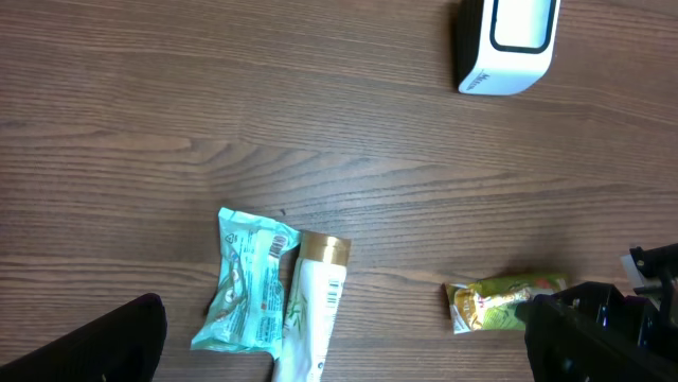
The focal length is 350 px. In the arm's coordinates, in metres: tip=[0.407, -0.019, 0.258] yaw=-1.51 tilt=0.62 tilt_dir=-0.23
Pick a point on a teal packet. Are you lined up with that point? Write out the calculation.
Teal packet: pixel (241, 329)
Where the gripper would land if it went straight down: (285, 259)
Offset right in the image ~ -0.039 m
Offset up in the image ~ -0.060 m
Image right, in the arm's axes = (cos(yaw), sin(yaw)) = (cos(-1.51), sin(-1.51)) = (0.061, -0.998)
Image up, in the arm's axes = (-sin(yaw), cos(yaw)) = (0.998, 0.061)
Move = offset right * image right + offset up * image up = -0.039 * (0.061, -0.998) + (-0.060) * (0.998, 0.061) = (-0.062, 0.035) m
Goal = tip + move = (0.407, -0.019) + (-0.062, 0.035) = (0.345, 0.016) m
Distance to move = sqrt((-0.062)**2 + 0.035**2) = 0.071 m
Lined up (within 0.02 m)? 0.071 >= 0.02, so no
